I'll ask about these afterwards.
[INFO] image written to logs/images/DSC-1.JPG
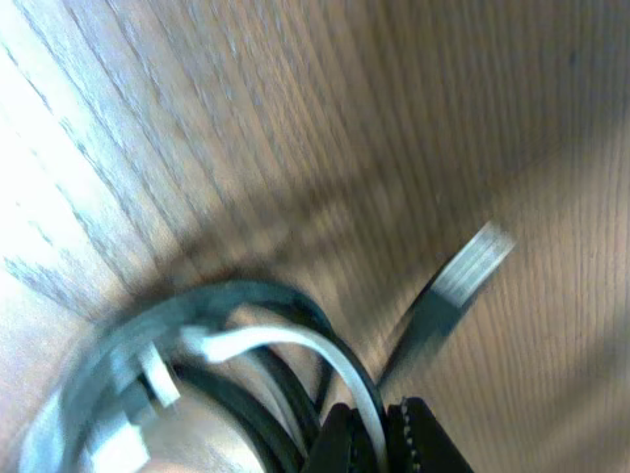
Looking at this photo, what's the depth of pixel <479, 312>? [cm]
Roughly 16.9 centimetres

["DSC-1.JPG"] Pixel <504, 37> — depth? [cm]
Roughly 10.6 centimetres

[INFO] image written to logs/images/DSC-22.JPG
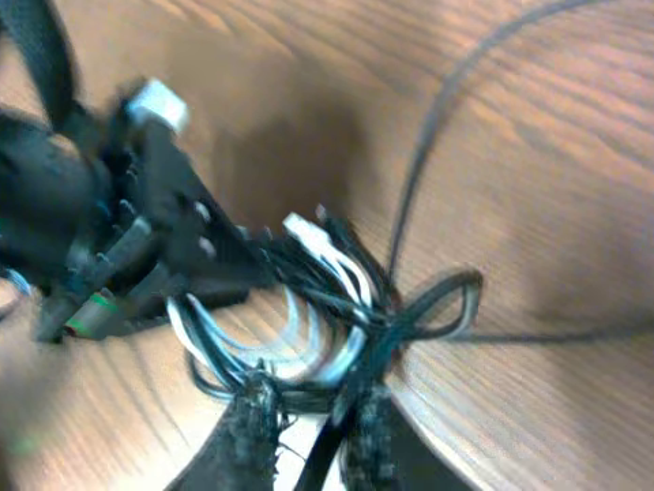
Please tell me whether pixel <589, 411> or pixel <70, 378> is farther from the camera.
Pixel <70, 378>

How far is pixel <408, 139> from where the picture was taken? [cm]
Roughly 27.9 centimetres

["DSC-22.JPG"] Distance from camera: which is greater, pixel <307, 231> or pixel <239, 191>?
Pixel <239, 191>

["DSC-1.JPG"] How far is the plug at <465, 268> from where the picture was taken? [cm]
Roughly 15.1 centimetres

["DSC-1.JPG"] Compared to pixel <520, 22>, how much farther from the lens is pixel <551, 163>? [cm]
Roughly 2.9 centimetres

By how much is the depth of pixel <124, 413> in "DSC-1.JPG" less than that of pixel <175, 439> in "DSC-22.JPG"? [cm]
12.5 centimetres

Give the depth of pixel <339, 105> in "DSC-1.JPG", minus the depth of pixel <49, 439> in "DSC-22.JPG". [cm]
-18.8 centimetres

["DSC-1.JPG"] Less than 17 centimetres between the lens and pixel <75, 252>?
Yes

